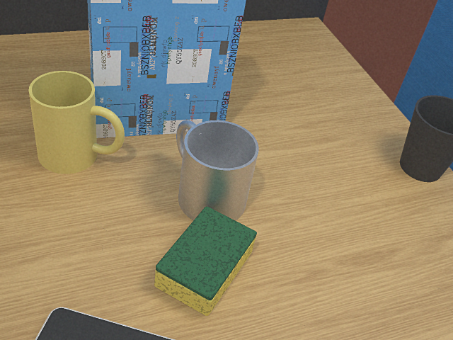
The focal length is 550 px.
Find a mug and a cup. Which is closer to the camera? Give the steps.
Mug: at (69, 125), depth: about 58.0 cm
Cup: at (429, 141), depth: about 65.3 cm
Comparison: 58.0 < 65.3
Closer to the camera: mug
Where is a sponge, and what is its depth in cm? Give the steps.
Location: (204, 260)
Edge pixels: (176, 298), (231, 218)
Apparent span = sqrt((231 - 176)^2 + (298 - 218)^2) = 97 px
Physical span: about 10.0 cm
Distance from the camera = focal length * physical span / apparent span = 550 * 10.0 / 97 = 56.7 cm
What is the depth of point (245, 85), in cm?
80.3
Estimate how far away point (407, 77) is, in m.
1.202
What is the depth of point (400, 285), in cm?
57.7
